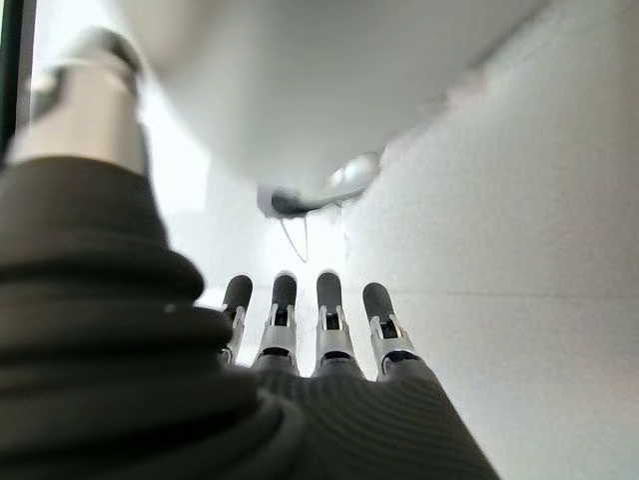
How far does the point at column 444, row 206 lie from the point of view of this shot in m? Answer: 0.552
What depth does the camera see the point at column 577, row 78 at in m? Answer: 0.525
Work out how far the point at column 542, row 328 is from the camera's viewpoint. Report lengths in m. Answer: 0.533
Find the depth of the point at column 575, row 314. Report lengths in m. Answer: 0.524
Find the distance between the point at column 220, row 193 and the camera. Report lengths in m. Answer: 0.617
